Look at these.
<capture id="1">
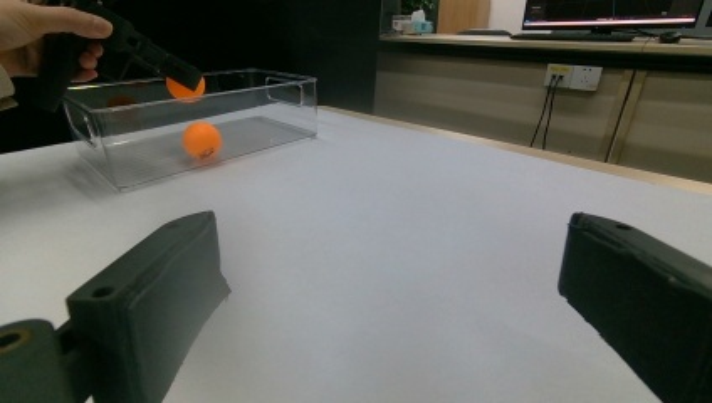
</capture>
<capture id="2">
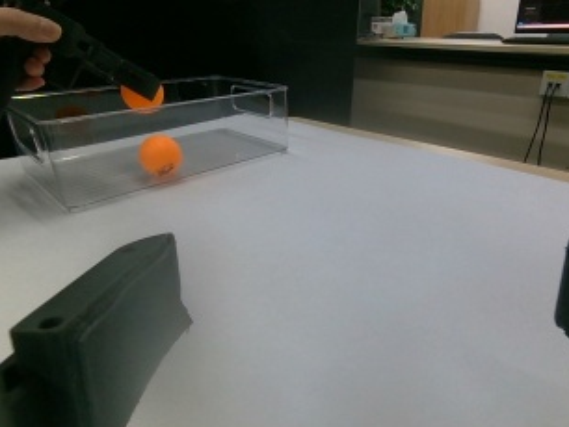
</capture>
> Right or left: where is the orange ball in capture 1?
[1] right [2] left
[2] left
